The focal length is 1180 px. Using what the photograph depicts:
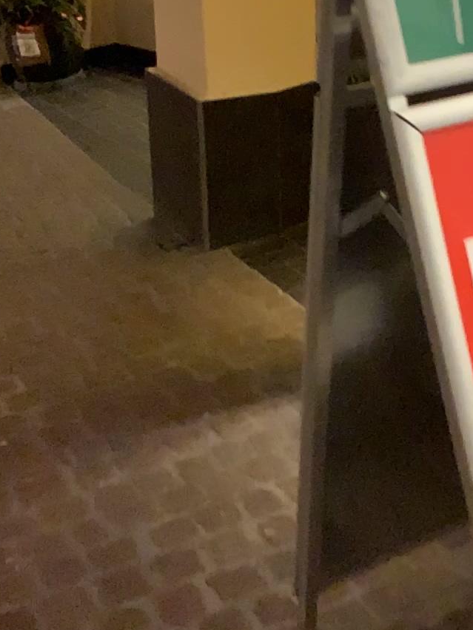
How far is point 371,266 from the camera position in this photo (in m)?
2.60

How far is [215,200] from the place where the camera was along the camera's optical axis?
3.69 meters

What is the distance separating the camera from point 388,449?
7.52ft

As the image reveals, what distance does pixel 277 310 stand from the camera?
3.32 m

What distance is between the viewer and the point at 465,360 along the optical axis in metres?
1.32

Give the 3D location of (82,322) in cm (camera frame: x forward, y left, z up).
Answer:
(338, 43, -2)

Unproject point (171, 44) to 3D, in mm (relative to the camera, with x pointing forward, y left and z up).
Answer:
(3499, 196, 811)

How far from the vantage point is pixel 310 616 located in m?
2.07

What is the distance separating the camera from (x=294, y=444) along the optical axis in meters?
2.57

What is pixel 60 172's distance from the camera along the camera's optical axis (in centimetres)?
475

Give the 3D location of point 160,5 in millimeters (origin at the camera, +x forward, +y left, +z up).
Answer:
(3500, 230, 929)

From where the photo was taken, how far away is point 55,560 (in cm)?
231
